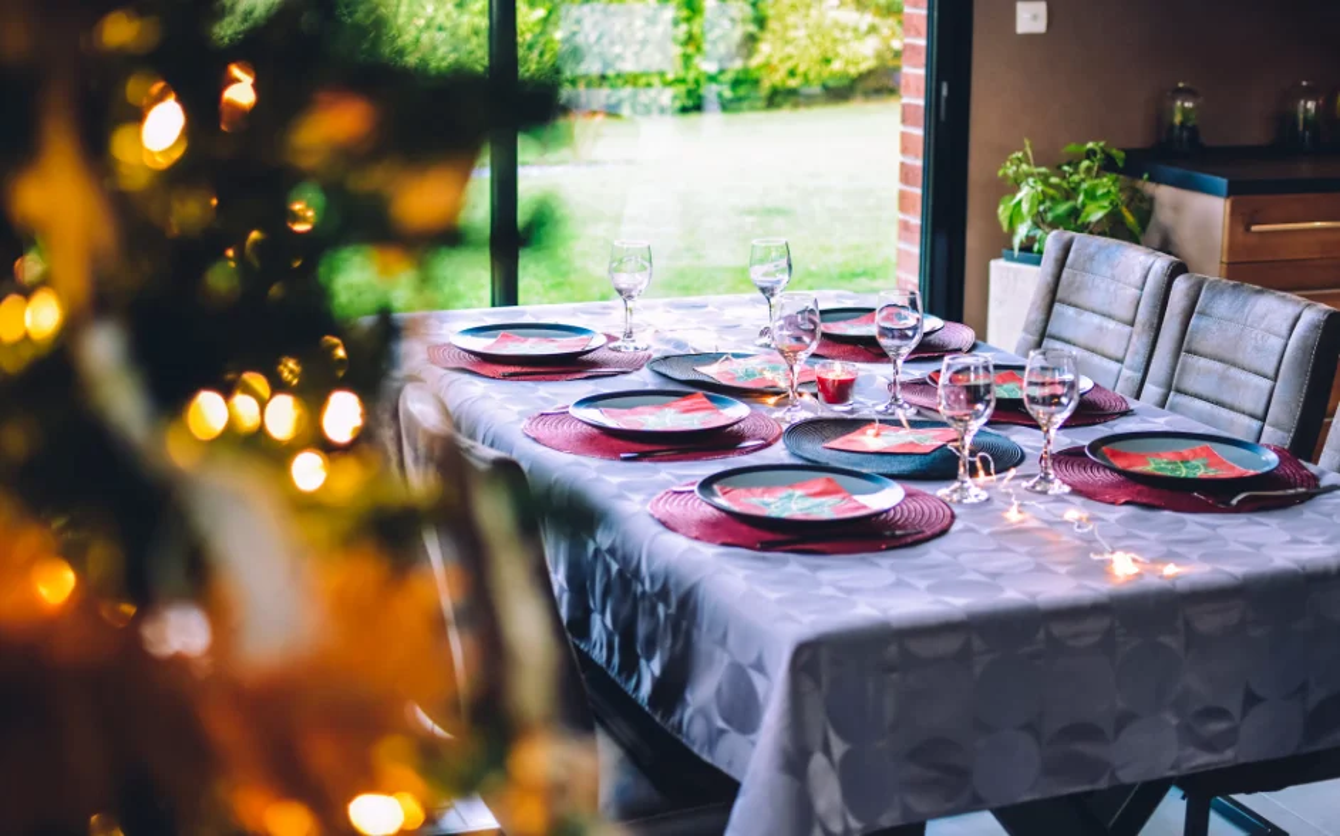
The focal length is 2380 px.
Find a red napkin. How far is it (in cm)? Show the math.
Position in the image: (1179, 464)
Edge pixels: (1107, 457), (1255, 472)
Apparent span = sqrt((1255 - 1107)^2 + (472 - 457)^2) = 149 px
Real span: about 20.0 cm
Distance from the camera = focal length * real span / apparent span = 2380 * 20.0 / 149 = 319.5 cm
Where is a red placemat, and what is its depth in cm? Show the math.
Position in the image: (841, 542)
Edge pixels: (647, 508), (949, 528)
Apparent span = sqrt((949 - 647)^2 + (528 - 508)^2) = 303 px
Real span: about 37.6 cm
Distance from the camera = focal length * real span / apparent span = 2380 * 37.6 / 303 = 295.3 cm
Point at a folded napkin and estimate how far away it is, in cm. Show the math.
Position in the image: (795, 501)
Edge pixels: (721, 498), (868, 506)
Apparent span = sqrt((868 - 721)^2 + (506 - 498)^2) = 147 px
Real span: about 18.6 cm
Distance from the camera = focal length * real span / apparent span = 2380 * 18.6 / 147 = 301.1 cm
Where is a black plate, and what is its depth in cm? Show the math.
Position in the image: (894, 464)
Edge pixels: (783, 441), (1022, 461)
Apparent span = sqrt((1022 - 783)^2 + (461 - 441)^2) = 240 px
Real span: about 32.9 cm
Distance from the camera = focal length * real span / apparent span = 2380 * 32.9 / 240 = 326.3 cm
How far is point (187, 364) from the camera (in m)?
1.752
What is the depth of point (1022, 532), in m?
2.951
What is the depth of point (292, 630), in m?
1.722
